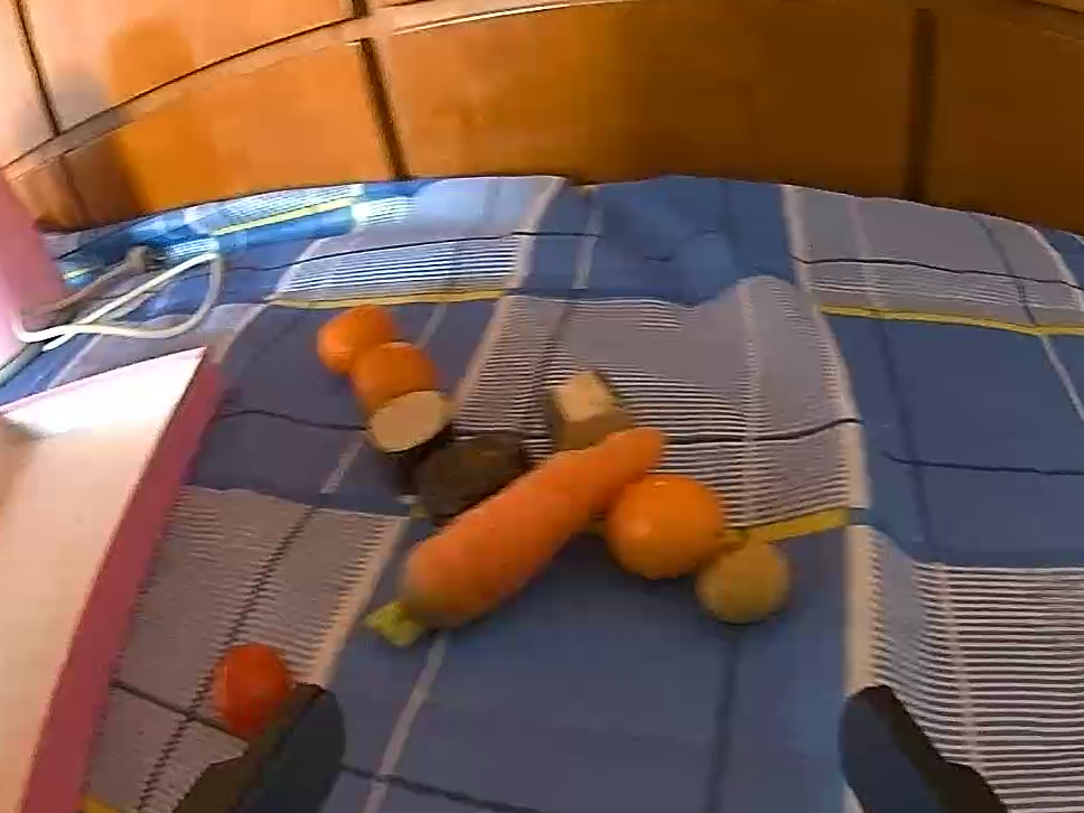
> Would moving the small yellowish fruit located at 746,582 a bit to the right, as the camera sees it, bring it sideways closer to the red tomato located at 250,685?
no
> Wiping the photo from its right edge toward its left edge, which gets reached sooner, the red tomato located at 250,685 or the carrot located at 533,526?
the carrot
> So that the arms' paths don't cross, which object should the right-hand arm in the image handle, the small yellowish fruit located at 746,582 or the carrot located at 533,526?
the small yellowish fruit
